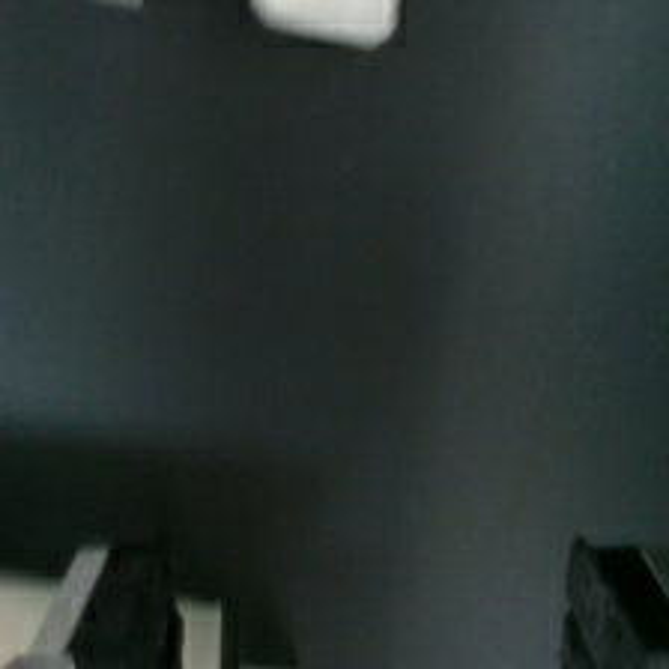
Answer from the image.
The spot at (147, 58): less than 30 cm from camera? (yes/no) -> yes
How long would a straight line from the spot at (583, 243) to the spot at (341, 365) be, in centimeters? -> It comes to 7.8 cm.
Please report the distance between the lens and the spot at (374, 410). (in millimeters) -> About 149 mm from the camera.
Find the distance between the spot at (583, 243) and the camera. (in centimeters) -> Its depth is about 14.6 cm.
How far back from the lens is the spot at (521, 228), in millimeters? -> Estimated at 144 mm.
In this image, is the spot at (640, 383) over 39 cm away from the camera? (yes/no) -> no
